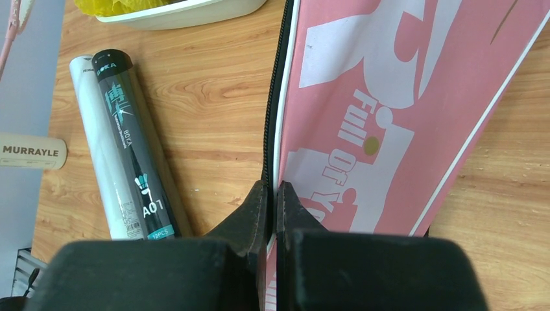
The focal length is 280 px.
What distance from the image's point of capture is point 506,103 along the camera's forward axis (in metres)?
0.25

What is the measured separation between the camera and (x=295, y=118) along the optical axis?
128 millimetres

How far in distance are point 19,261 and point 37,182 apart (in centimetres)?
19.8

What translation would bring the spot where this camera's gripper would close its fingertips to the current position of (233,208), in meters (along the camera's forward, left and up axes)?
(0.238, 0.048, -0.058)

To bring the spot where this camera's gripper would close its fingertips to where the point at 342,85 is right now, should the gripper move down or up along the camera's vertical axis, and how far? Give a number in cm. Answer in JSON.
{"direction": "up", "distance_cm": 5.2}

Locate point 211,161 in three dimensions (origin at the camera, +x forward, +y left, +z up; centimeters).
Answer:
(41.4, 9.0, -1.1)

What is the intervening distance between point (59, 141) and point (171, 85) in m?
0.35

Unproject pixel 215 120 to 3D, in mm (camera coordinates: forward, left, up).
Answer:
(419, 86, 51)

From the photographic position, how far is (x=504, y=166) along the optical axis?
0.806ft

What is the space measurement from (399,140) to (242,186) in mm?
250

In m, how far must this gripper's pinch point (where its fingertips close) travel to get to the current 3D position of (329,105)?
0.06

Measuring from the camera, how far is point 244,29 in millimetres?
408

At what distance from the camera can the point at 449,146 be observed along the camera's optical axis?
187 millimetres

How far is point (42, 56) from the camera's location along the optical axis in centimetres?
70.6

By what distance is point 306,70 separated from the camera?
0.13 meters

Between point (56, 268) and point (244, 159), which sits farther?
point (244, 159)

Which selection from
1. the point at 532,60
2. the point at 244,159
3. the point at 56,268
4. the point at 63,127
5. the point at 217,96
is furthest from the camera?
the point at 63,127

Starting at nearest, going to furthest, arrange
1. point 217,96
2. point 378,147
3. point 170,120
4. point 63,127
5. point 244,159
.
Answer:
point 378,147
point 244,159
point 217,96
point 170,120
point 63,127

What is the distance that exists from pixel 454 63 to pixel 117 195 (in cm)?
45.4

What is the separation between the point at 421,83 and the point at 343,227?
0.10 meters

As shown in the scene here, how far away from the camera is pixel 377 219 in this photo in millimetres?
178

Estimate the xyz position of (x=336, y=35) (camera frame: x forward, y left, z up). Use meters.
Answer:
(0.130, -0.030, 0.055)

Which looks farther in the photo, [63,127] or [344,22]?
[63,127]

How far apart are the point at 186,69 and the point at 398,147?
389 mm

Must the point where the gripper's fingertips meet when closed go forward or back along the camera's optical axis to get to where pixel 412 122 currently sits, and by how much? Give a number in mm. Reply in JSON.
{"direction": "forward", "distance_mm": 19}

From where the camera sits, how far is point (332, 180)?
15.2 cm

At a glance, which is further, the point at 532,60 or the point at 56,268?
the point at 532,60
